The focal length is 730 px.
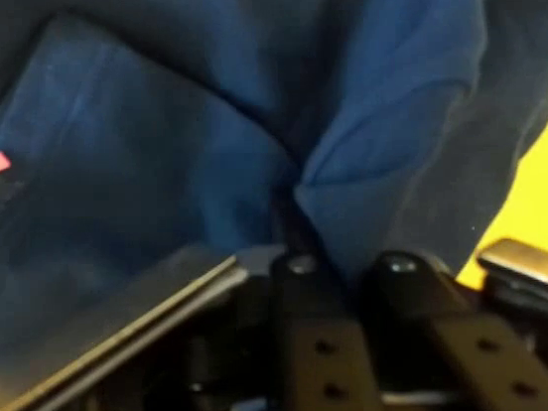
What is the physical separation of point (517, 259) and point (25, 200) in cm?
12.7

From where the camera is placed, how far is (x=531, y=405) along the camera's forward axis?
9.2cm

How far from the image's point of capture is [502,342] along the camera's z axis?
104 millimetres

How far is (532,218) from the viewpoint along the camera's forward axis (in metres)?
0.290

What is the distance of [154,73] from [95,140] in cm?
2.4

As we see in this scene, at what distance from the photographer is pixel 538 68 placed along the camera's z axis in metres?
0.232

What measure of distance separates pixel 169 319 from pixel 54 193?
97 mm

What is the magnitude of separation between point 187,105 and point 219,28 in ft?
0.075

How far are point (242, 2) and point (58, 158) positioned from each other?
0.066m

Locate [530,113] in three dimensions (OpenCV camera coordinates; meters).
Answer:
(0.078, -0.029, 0.233)

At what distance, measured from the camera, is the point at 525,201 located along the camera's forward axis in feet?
0.938

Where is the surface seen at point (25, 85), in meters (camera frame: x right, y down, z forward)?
(-0.068, -0.033, 0.191)

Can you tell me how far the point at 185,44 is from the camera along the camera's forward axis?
0.197m

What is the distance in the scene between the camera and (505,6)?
0.761 ft

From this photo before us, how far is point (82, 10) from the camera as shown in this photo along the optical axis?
0.626 ft

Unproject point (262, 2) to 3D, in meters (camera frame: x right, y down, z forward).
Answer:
(-0.003, -0.055, 0.194)

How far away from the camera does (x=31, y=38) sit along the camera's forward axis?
191 millimetres

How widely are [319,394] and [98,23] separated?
13.5 centimetres
